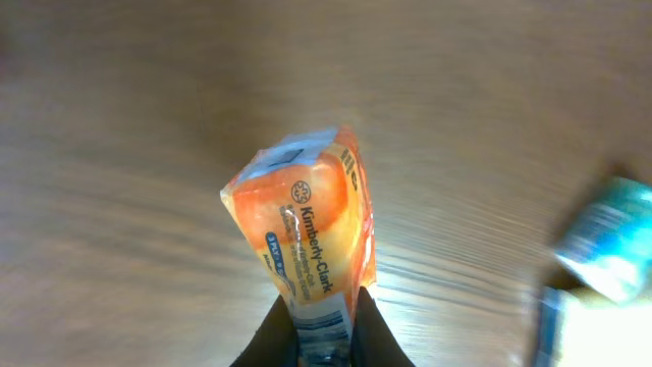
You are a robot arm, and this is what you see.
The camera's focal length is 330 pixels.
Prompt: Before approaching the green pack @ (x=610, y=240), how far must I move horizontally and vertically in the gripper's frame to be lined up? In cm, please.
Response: Move the gripper 20.2cm right and 6.1cm down.

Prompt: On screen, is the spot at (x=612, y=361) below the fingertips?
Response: Yes.

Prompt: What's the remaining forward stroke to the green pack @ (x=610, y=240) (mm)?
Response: Around 122mm forward.

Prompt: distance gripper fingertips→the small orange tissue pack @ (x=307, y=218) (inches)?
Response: approx 1.9in

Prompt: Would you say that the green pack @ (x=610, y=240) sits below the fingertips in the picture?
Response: No.

